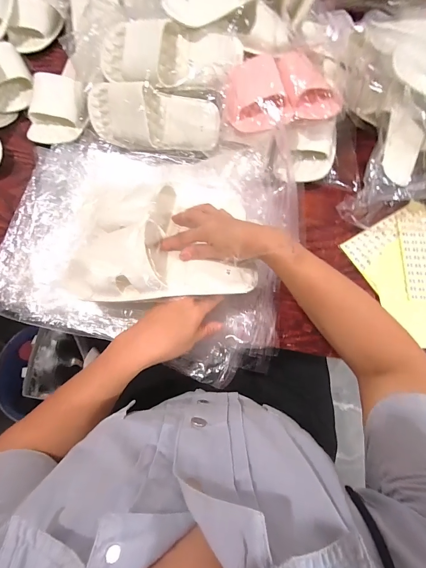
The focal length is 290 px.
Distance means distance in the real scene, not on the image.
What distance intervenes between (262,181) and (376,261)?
0.240 m

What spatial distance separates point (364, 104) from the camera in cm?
54.6

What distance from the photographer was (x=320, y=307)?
1.213 feet

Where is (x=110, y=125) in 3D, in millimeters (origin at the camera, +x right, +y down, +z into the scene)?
(-187, -289, 534)

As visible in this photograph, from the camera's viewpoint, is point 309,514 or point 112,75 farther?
point 112,75

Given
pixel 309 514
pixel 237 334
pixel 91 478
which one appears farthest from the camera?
pixel 237 334

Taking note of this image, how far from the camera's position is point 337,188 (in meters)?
0.531

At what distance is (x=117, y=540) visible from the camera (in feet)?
0.518

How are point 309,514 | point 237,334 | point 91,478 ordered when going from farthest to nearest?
point 237,334, point 91,478, point 309,514

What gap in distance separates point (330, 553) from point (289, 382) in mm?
404

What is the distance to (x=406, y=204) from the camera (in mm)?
531

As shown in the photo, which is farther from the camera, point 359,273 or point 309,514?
point 359,273

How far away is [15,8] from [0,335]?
110.2cm

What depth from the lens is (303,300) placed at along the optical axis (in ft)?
1.254

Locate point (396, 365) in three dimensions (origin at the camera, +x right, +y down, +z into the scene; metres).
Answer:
(0.204, 0.091, 0.326)

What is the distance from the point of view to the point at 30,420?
34.8cm

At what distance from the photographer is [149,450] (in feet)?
0.839

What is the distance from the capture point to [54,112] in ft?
1.866

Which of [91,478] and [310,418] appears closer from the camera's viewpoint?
[91,478]

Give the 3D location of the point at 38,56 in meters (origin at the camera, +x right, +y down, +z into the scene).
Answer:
(-0.377, -0.491, 0.631)

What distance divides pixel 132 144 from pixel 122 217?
6.14 inches

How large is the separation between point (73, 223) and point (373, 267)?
51.8 centimetres

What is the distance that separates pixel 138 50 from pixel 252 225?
39.4 centimetres
